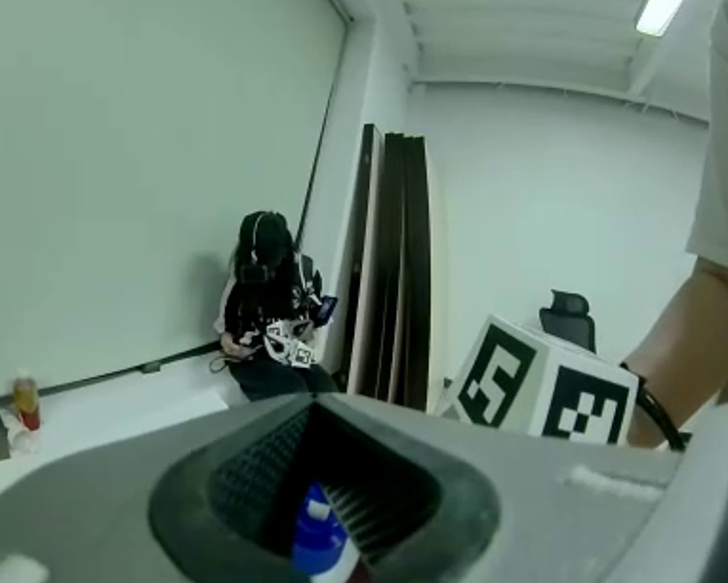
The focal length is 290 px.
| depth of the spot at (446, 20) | 1.64 meters |
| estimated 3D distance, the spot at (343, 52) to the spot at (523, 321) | 2.39 meters |
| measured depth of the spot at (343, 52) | 1.50 meters |
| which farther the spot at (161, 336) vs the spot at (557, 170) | the spot at (557, 170) |
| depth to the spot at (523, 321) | 2.27 meters |
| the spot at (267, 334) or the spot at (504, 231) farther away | the spot at (504, 231) |
